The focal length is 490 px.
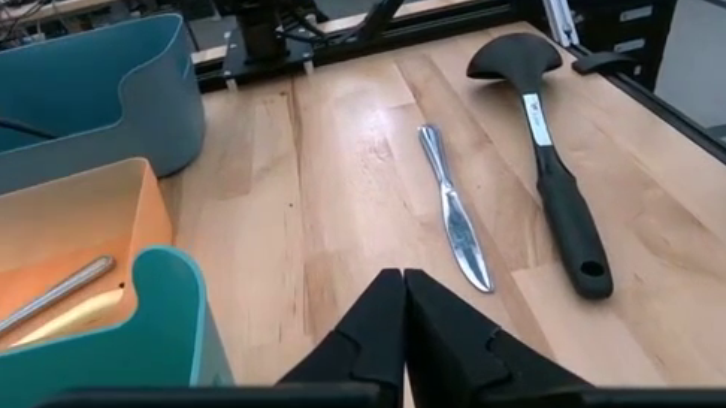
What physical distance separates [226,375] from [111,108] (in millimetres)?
493

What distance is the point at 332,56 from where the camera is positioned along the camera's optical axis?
68.7 centimetres

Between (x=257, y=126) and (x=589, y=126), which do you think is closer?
(x=589, y=126)

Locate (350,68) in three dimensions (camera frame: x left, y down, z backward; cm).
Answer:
(1.7, -18.6, -66.6)

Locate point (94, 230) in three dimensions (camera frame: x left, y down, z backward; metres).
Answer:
(0.239, 0.024, -0.428)

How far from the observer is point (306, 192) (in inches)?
17.78

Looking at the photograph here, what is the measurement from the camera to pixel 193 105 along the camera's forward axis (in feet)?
1.750

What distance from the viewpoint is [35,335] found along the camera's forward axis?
1.165ft

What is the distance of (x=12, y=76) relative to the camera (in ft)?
1.806

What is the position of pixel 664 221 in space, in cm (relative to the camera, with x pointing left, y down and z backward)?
(-21.7, 1.3, -34.8)

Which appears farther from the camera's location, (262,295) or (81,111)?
(81,111)

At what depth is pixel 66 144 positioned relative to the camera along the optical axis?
44.3cm

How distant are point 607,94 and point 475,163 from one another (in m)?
0.177

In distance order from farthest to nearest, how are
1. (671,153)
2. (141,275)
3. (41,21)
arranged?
(41,21) > (671,153) > (141,275)

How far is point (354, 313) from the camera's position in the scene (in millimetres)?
82

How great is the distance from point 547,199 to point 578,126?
5.45 inches

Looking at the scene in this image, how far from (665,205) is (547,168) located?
89 millimetres

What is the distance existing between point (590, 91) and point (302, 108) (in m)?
0.324

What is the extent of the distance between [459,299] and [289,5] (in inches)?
26.60

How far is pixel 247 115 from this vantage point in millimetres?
601

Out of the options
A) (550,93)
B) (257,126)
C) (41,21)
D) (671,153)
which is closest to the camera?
(671,153)

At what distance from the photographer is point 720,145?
1.313 ft
